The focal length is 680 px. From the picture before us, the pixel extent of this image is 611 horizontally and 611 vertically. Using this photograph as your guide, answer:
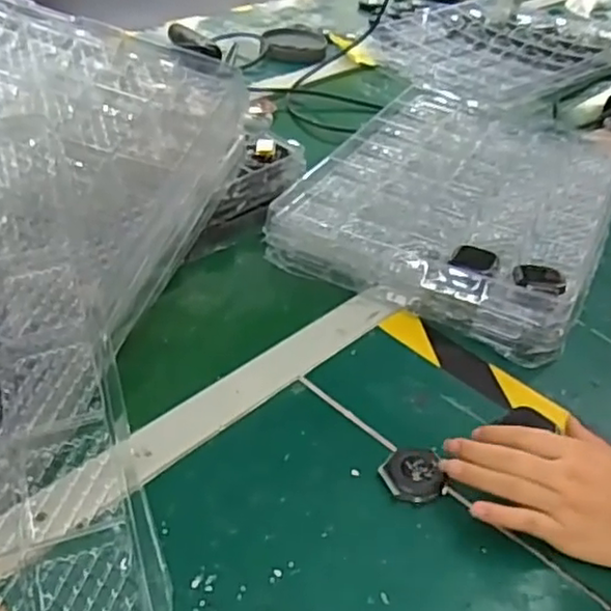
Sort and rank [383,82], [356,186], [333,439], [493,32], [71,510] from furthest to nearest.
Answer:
1. [493,32]
2. [383,82]
3. [356,186]
4. [333,439]
5. [71,510]

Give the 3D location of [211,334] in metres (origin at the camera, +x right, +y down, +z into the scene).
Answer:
(-0.106, 0.033, 0.763)

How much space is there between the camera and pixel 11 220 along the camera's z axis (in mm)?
540

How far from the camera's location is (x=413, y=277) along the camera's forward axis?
0.651 metres

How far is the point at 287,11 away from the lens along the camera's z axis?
4.523 ft

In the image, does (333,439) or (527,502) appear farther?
(333,439)

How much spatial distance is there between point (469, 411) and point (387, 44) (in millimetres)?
832

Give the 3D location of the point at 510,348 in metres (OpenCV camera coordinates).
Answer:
(0.187, 0.039, 0.626)

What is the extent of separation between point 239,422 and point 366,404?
4.27 inches

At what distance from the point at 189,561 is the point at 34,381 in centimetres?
15.5

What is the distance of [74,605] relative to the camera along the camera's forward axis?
360mm

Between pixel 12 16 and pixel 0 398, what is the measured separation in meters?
0.442

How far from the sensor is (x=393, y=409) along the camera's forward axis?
566 millimetres

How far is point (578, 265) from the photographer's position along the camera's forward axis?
0.667 metres

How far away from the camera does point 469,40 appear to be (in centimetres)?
127.1

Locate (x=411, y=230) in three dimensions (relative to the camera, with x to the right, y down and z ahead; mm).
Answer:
(109, -77, 710)

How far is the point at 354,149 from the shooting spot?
83.2 cm

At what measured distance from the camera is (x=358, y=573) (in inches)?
17.55

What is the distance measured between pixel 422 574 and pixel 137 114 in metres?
0.455

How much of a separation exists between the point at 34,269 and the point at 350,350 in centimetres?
27.4

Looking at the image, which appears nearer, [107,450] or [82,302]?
[107,450]

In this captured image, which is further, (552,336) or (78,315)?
(552,336)

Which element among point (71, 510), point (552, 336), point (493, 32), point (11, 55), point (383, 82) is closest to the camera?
point (71, 510)
